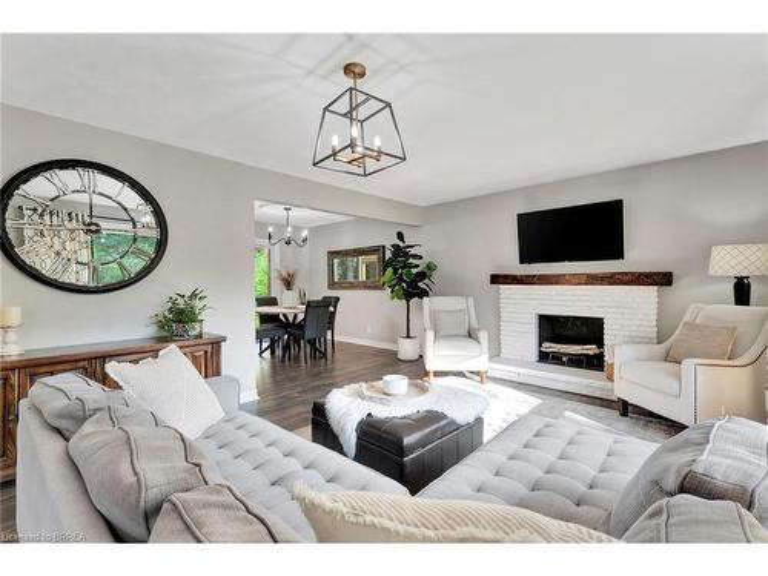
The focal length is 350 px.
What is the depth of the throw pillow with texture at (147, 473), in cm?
73.4
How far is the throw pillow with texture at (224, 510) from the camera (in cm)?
57.5
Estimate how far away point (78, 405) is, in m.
1.152
